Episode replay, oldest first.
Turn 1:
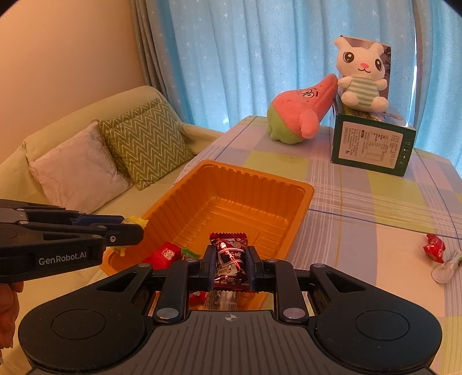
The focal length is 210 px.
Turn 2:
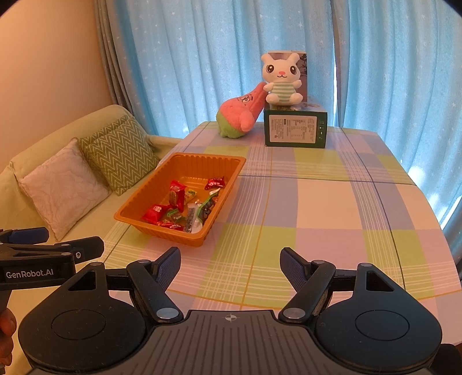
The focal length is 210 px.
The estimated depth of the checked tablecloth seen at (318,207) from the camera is 460 millimeters.
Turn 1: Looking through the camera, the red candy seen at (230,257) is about 135 millimeters away.
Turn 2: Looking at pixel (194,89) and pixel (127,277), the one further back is pixel (194,89).
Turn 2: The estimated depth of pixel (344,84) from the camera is 708 millimeters.
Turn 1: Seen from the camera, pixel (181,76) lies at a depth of 1201 millimeters.
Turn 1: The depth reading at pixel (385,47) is 330 millimeters.
